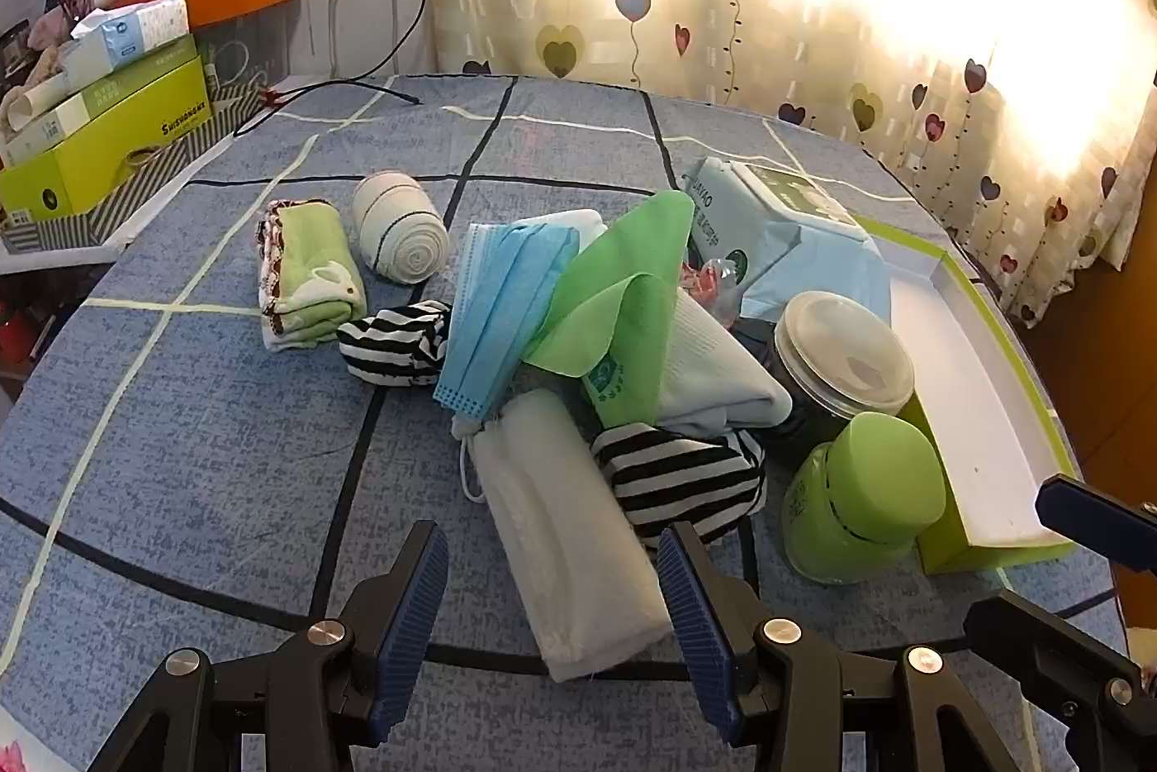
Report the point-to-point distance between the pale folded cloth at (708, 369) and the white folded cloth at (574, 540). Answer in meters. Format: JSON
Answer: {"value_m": 0.082}
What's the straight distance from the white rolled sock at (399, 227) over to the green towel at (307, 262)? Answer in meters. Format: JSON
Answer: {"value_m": 0.052}
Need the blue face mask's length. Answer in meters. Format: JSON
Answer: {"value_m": 0.078}
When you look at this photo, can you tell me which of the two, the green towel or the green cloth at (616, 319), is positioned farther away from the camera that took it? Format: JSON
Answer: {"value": "green towel"}
